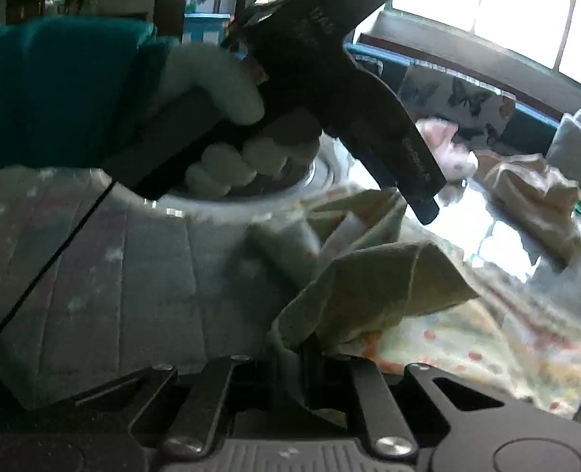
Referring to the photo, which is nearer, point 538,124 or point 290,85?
point 290,85

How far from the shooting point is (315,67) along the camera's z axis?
0.547 feet

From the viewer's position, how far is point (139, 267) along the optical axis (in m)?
0.302

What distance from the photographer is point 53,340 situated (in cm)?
22.1

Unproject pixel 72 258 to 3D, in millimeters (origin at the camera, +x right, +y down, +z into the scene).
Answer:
(-209, 19, 297)

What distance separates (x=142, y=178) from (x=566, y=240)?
53.1 cm

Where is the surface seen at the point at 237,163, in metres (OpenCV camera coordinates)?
(-0.029, -0.040, 0.192)

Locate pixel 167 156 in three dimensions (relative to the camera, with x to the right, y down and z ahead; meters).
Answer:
(-0.068, -0.045, 0.187)

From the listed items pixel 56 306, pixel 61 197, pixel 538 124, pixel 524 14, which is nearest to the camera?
pixel 56 306

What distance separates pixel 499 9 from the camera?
192.1 centimetres

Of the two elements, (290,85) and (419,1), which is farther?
(419,1)

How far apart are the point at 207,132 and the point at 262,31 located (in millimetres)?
62

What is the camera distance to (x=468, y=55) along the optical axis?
6.908ft

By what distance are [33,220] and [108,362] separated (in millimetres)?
237

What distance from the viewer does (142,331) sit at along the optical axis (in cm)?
24.5

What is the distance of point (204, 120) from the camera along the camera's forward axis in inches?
7.12

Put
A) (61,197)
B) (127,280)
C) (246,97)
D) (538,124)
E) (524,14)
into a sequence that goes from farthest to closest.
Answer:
(524,14)
(538,124)
(61,197)
(127,280)
(246,97)

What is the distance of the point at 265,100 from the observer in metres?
0.175

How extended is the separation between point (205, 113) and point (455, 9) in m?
2.826

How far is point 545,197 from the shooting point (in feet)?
1.479

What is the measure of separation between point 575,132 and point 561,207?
4.958 ft

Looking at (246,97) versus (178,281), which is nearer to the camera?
(246,97)

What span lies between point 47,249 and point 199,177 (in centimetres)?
22.8
